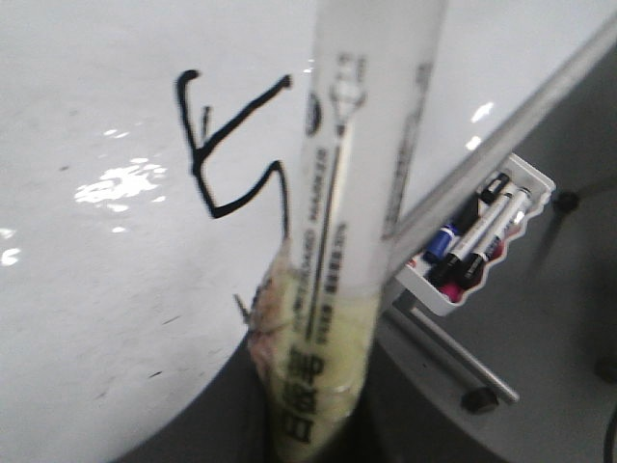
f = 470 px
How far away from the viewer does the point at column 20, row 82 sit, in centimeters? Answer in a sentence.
Seen from the camera, the point at column 20, row 82 lies at a depth of 14 centimeters.
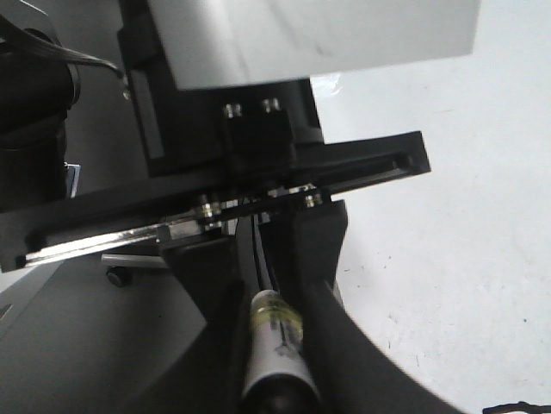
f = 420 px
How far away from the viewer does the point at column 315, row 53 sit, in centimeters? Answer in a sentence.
Seen from the camera, the point at column 315, row 53 lies at a depth of 8 centimeters.
